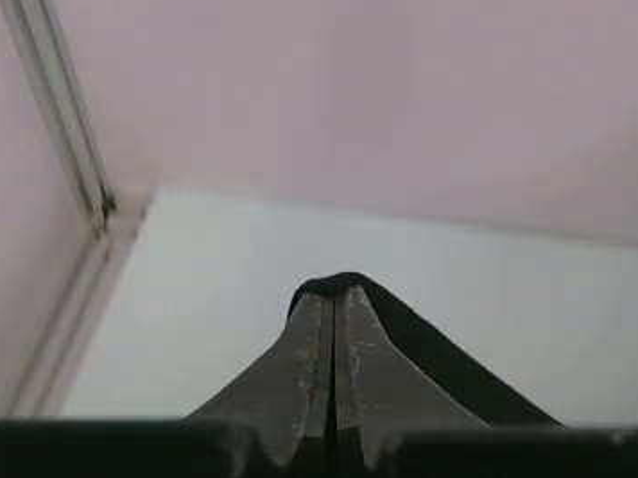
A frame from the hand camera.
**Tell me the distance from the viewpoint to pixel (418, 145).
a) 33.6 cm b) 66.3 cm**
b

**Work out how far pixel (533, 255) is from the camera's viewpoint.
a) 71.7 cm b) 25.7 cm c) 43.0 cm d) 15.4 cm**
a

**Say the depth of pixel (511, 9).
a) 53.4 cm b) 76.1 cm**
a

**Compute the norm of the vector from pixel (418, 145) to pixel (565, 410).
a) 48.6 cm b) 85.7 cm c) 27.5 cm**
c

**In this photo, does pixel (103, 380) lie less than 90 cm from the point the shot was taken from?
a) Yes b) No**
a

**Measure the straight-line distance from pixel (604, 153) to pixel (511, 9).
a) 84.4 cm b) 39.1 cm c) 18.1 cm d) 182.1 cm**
c

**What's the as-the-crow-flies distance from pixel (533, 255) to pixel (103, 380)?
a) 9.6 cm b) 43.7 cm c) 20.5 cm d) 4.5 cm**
b

